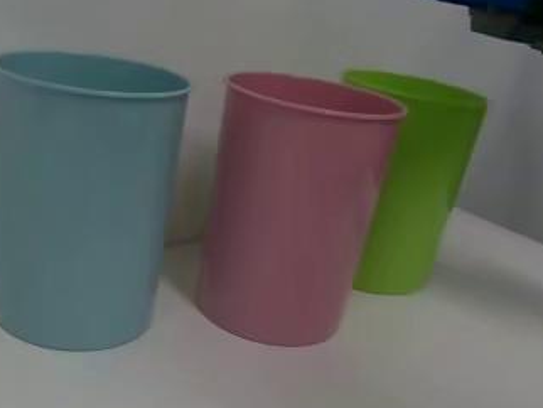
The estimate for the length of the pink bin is 24.9 centimeters.
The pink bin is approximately 13.1 centimeters in width.
